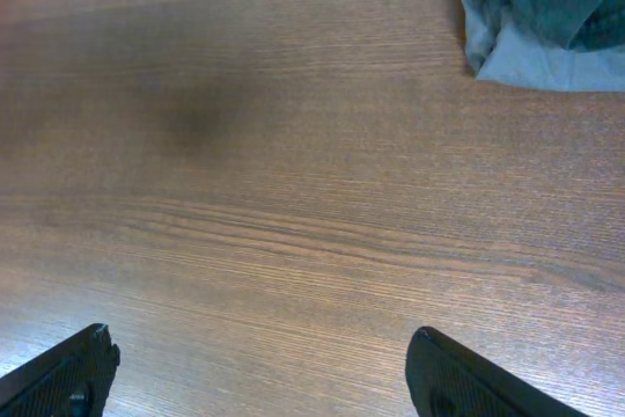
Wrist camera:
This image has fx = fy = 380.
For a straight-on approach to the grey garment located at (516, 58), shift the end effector 196 mm right and 57 mm up.
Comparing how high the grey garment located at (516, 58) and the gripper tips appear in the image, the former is higher.
